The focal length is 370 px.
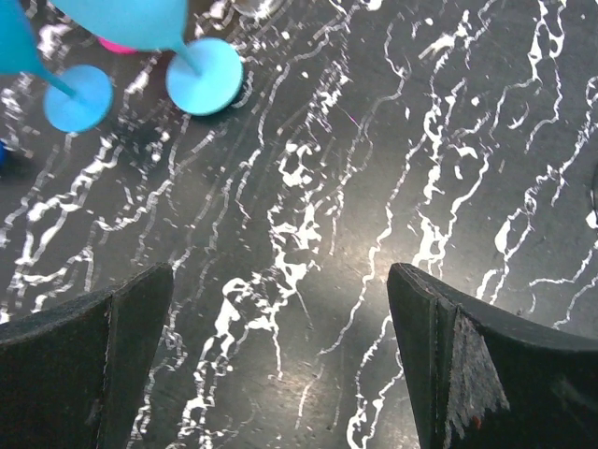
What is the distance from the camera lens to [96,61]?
38.1 cm

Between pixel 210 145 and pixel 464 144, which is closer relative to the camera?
pixel 464 144

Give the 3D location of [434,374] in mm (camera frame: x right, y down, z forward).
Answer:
(38, 41, 103)

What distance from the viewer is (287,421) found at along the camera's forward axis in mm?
292

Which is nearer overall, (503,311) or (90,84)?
(503,311)

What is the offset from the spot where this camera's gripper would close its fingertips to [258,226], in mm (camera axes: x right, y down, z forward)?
(-28, -18, 176)

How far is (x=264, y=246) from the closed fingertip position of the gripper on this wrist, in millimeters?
173

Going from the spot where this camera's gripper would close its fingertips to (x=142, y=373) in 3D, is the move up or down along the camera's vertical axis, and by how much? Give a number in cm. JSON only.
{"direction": "down", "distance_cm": 3.0}

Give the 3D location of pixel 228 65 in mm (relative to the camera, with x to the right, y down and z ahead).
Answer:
(-67, -153, 346)

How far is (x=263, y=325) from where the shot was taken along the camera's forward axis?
309mm

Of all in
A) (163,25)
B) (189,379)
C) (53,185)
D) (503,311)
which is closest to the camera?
(503,311)

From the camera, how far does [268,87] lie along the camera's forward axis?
0.350 metres

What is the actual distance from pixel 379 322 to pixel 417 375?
185 millimetres

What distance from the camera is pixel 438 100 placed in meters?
0.326

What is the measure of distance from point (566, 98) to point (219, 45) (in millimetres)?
315

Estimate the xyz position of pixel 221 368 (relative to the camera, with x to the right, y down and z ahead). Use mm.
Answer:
(-65, 117, 307)

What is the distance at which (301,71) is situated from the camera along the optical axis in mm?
348

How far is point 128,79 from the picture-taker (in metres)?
0.372

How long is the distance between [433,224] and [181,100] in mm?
256

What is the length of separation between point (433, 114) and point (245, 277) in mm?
218

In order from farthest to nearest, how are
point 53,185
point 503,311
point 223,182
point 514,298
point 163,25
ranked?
point 53,185, point 223,182, point 514,298, point 163,25, point 503,311

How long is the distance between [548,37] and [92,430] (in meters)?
0.420

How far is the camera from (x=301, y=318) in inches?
12.04

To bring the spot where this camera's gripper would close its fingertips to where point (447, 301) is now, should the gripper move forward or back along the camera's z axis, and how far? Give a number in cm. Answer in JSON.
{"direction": "back", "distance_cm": 5.0}

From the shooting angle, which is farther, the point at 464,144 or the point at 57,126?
the point at 57,126

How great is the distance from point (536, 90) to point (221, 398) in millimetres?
375

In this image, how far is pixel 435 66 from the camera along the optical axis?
332mm
